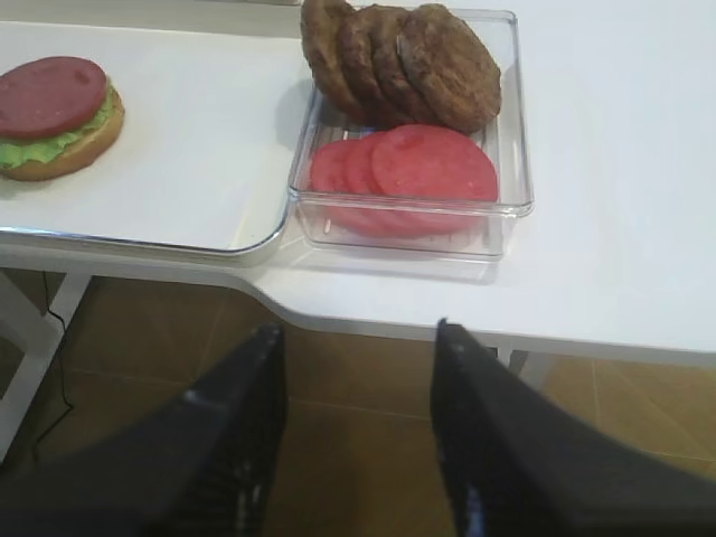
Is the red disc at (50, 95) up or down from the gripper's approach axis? Up
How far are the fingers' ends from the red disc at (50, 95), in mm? About 356 millimetres
